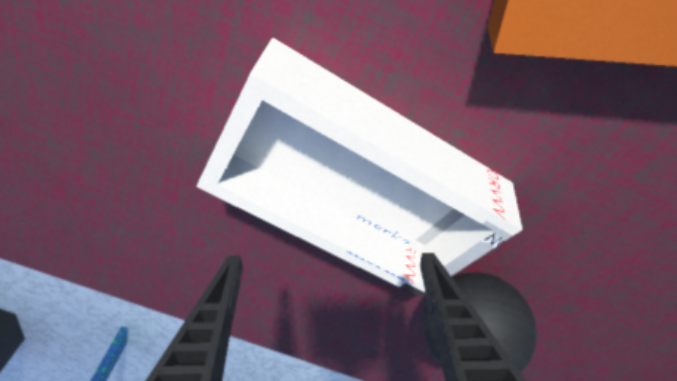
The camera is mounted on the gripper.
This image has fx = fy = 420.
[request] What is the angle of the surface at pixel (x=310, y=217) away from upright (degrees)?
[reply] 0 deg
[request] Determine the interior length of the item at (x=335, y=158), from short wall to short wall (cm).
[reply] 11.1 cm
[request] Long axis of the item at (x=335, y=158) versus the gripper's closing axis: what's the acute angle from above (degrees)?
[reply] 30 deg
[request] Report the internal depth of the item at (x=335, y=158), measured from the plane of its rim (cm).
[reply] 2.2 cm
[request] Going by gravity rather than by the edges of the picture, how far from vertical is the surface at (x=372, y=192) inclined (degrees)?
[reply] 90 deg
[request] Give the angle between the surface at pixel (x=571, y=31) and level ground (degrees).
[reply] 0 deg
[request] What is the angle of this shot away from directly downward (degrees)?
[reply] 44 deg
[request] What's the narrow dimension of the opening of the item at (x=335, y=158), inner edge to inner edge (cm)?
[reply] 5.3 cm
